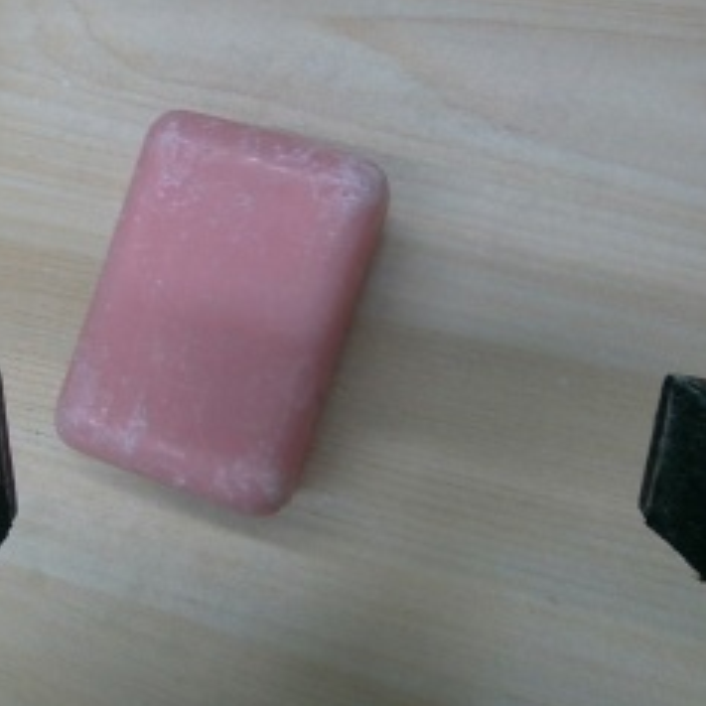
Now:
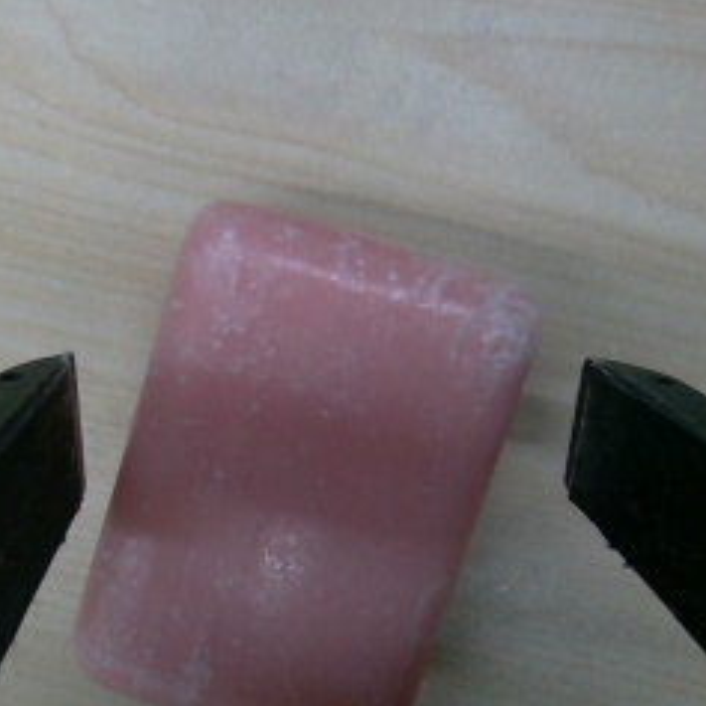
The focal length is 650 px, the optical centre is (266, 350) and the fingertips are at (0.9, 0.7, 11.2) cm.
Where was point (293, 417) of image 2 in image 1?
[209, 241]
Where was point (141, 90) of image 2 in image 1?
[136, 60]
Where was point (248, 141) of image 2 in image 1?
[209, 93]
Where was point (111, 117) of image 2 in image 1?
[114, 78]
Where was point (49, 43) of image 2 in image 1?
[75, 29]
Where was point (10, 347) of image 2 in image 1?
[33, 240]
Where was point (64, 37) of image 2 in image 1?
[85, 25]
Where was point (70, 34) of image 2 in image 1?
[89, 23]
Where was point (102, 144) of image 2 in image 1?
[107, 97]
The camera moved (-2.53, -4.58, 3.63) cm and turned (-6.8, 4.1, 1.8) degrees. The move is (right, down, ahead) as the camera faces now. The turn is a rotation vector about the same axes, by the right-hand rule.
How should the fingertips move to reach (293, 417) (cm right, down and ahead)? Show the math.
Same point in image 1: (209, 241)
Lens distortion: small
Corrected for the turn = (209, 241) rotated by (6.8, -4.1, -1.8) degrees = (155, 161)
Parallax in y = 161 - 417 = -256 px
Pixels from centre = 161 - 350 = -189 px
Depth = (focal length · move down - pixels from centre · move ahead) / parallax = (650 · (-4.58) - (-189) · 3.63) / (-256) = (-2977 - (-686.07)) / (-256) = -2290.93 / (-256) = 8.9 cm
Right of the camera = (x - centre x) · depth / focal length = (293 - 266) · 8.9 / 650 = 0.4 cm
Down from the camera = (y - centre y) · depth / focal length = (417 - 350) · 8.9 / 650 = 0.9 cm
From the fingertips = (right, down, depth) - fingertips = (0.4, 0.9, 8.9) - (0.9, 0.7, 11.2) = (-0.5, 0.2, -2.3) cm
Is that point where the fingertips would close? yes
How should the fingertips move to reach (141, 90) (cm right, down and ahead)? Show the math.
Same point in image 1: (136, 60)
Lens distortion: small
Corrected for the turn = (136, 60) rotated by (6.8, -4.1, -1.8) degrees = (66, -39)
Parallax in y = -39 - 90 = -129 px
Pixels from centre = -39 - 350 = -389 px
Depth = (focal length · move down - pixels from centre · move ahead) / parallax = (650 · (-4.58) - (-389) · 3.63) / (-129) = (-2977 - (-1412.07)) / (-129) = -1564.93 / (-129) = 12.1 cm
Right of the camera = (x - centre x) · depth / focal length = (141 - 266) · 12.1 / 650 = -2.3 cm
Down from the camera = (y - centre y) · depth / focal length = (90 - 350) · 12.1 / 650 = -4.8 cm
From the fingertips = (right, down, depth) - fingertips = (-2.3, -4.8, 12.1) - (0.9, 0.7, 11.2) = (-3.2, -5.5, 0.9) cm
Is that point where the fingertips would close? no
